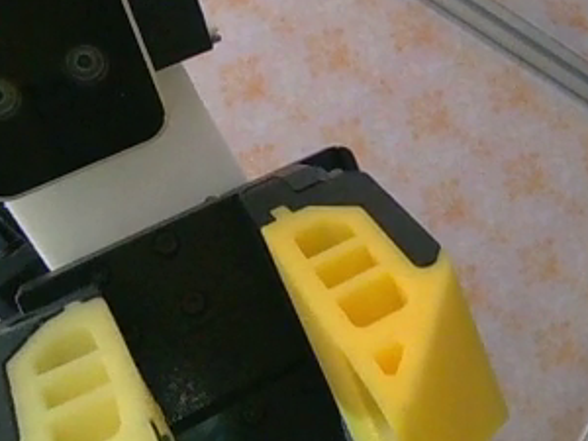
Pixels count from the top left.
**Question:** Verify: the spot at (32, 0) has smaller depth from the camera than the spot at (438, 61).
**Answer:** yes

**Question:** Tell which is farther away: the spot at (269, 334) or the spot at (420, 36).
**Answer:** the spot at (420, 36)

**Question:** Quick one: depth of the spot at (106, 226)?
**Answer:** 0.174 meters

